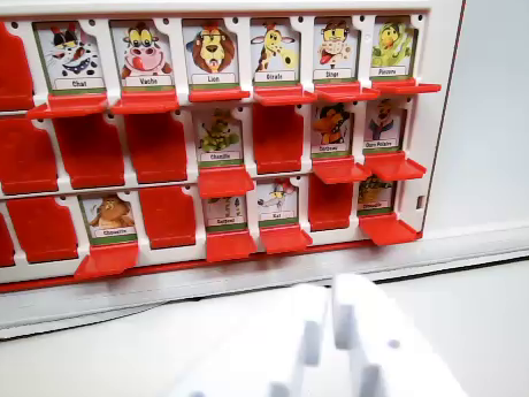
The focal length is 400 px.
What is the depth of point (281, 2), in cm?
18.7
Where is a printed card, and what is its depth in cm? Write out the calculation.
Pixel: (71, 65)
Opposite edges: (43, 62), (98, 52)
Size in the image = √((98 − 43)² + (62 − 52)²) = 56 px
Actual size ≈ 2.5 cm
Depth = focal length × actual size / size in the image = 400 × 2.5 / 56 = 17.9 cm
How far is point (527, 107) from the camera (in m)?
0.268
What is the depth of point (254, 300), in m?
0.260
